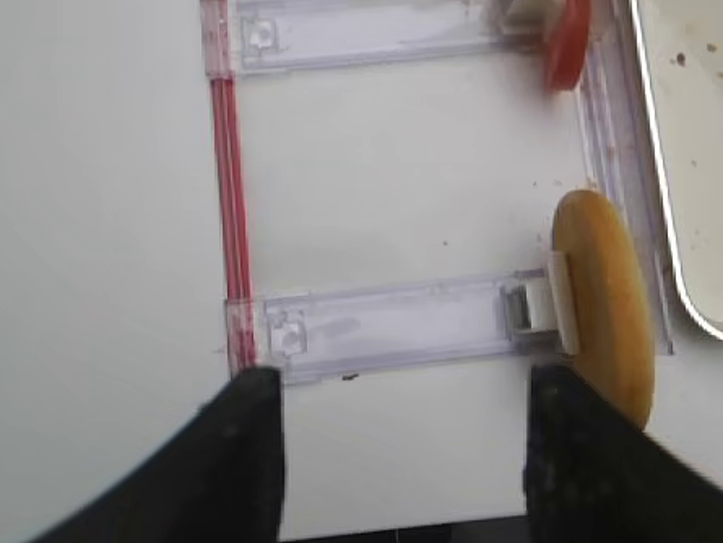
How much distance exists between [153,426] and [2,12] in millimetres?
198

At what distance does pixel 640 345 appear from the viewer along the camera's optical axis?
9.94 inches

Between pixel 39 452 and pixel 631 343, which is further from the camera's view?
pixel 39 452

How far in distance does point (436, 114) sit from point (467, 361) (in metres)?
0.112

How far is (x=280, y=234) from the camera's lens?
35.3 cm

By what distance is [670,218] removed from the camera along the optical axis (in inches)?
13.17

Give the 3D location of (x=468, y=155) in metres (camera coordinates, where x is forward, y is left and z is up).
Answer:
(0.355, -0.048, 0.052)

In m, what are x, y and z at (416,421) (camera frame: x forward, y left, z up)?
(0.342, -0.024, -0.064)

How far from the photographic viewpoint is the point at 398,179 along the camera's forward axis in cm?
35.4

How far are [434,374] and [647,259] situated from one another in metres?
0.107

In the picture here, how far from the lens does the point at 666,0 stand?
36.0 cm

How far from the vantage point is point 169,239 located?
1.159ft

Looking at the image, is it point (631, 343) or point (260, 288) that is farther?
point (260, 288)

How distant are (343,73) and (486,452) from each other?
17.9cm

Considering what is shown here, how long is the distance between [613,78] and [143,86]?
0.698 feet

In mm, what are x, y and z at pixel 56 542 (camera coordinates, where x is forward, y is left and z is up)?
(74, 27, -24)

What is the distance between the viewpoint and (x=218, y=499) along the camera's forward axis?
0.086 metres

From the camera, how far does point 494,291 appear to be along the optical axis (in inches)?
13.68

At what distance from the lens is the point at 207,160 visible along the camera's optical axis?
357 millimetres

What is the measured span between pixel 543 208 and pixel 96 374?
0.677 ft

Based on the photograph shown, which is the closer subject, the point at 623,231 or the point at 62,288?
the point at 623,231
